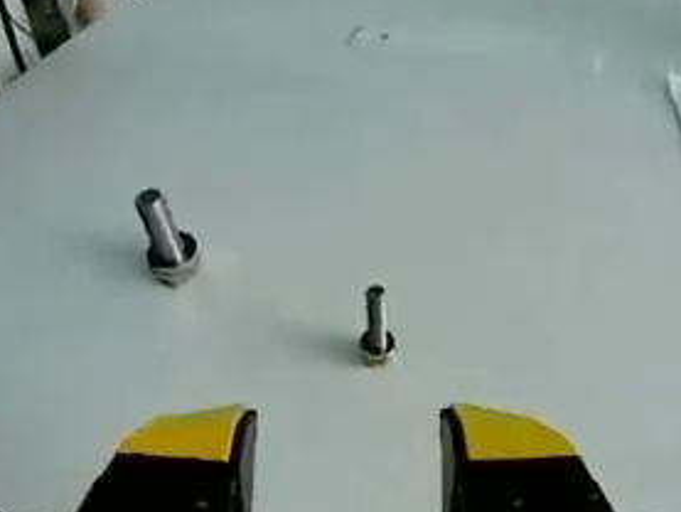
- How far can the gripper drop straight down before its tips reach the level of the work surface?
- 13.7 centimetres.
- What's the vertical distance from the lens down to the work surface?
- 26.2 centimetres.
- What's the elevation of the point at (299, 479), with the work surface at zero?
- 0.0 centimetres.
